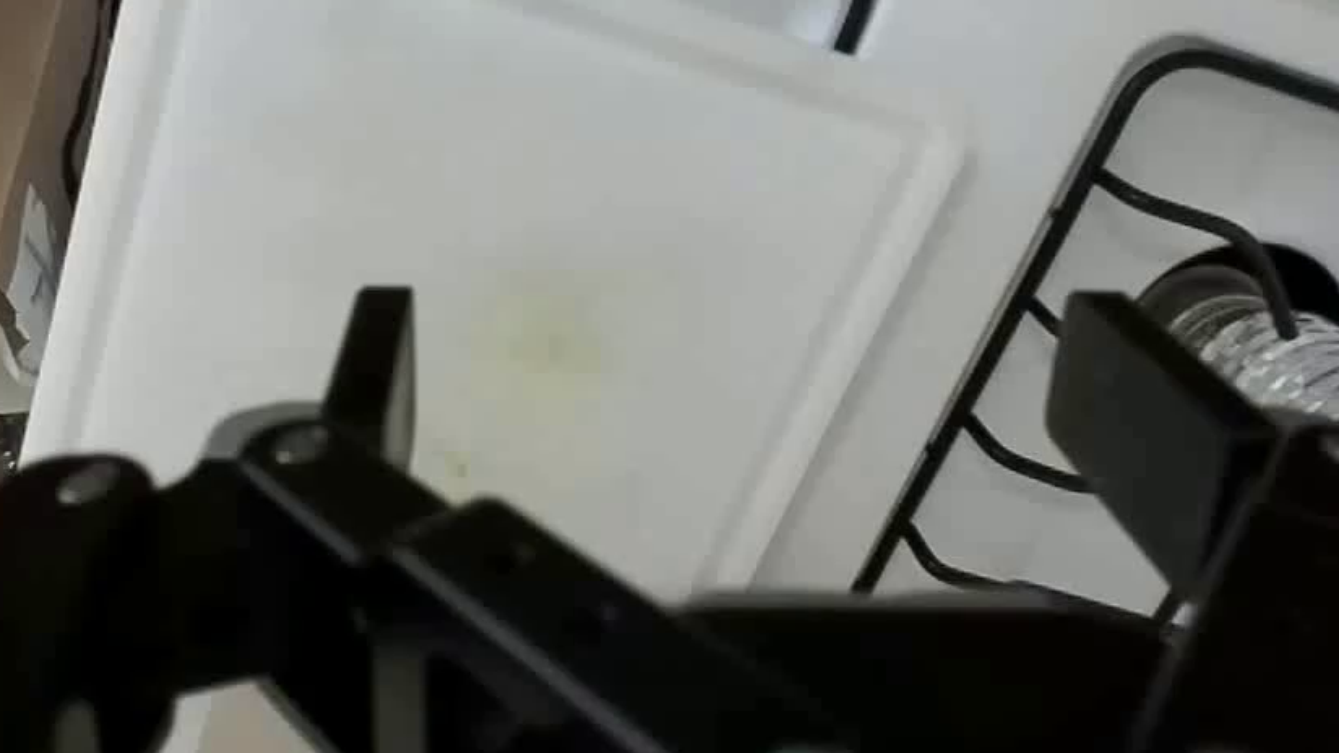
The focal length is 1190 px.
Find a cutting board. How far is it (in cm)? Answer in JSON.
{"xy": [421, 112], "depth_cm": 40.2}
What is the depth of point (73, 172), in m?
0.639
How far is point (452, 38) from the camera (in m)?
0.392
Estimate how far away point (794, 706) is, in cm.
7.4
